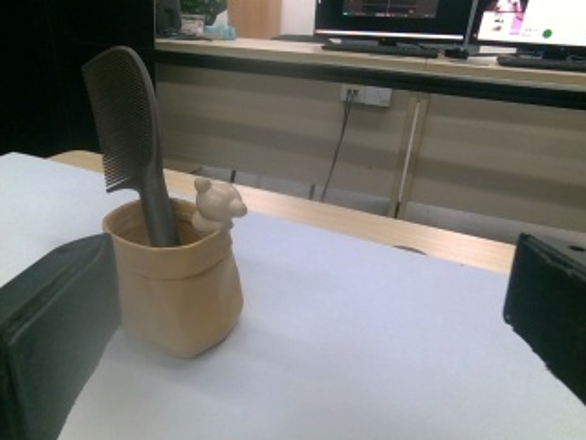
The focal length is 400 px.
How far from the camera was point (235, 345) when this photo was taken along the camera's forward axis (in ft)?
0.846

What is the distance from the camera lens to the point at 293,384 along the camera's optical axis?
0.234 metres

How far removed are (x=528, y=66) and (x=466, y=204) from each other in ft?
1.556

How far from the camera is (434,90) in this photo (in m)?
0.983

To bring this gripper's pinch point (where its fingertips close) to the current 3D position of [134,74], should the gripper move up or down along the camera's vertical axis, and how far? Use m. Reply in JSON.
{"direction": "up", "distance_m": 0.110}

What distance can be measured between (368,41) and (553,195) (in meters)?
0.923

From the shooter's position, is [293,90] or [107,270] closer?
[107,270]

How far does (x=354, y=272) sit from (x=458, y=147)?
1191 mm

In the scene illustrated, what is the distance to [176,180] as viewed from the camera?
0.547 m

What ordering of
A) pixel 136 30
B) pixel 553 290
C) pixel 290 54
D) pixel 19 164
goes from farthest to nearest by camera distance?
pixel 136 30 → pixel 290 54 → pixel 19 164 → pixel 553 290

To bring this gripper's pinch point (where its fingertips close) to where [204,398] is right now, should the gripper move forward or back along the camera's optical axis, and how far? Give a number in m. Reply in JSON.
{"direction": "forward", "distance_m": 0.108}

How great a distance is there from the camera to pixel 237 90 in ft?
5.136

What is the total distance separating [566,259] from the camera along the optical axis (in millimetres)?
78

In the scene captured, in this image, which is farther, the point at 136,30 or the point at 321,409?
the point at 136,30

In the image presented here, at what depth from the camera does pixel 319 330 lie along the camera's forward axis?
0.899 ft

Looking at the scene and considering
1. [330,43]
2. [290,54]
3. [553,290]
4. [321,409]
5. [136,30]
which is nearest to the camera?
[553,290]

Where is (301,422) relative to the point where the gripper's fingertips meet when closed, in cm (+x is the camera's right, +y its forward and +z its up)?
(0.0, 10.0, -10.2)

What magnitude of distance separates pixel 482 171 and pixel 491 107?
0.215 meters

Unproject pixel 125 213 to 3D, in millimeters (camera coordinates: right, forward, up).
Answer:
(-109, 255, 4)

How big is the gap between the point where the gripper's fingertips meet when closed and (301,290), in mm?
206

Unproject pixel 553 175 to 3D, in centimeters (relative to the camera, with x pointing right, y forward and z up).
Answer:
(83.0, 129.5, 14.3)

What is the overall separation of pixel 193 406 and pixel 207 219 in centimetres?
10.5

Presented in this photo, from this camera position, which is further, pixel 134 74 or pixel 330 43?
pixel 330 43

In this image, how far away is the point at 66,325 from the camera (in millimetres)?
64

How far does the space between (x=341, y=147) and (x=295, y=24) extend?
1.524 metres

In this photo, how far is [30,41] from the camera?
104.5 cm

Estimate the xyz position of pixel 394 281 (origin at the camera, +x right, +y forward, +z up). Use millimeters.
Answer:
(83, 331, -50)
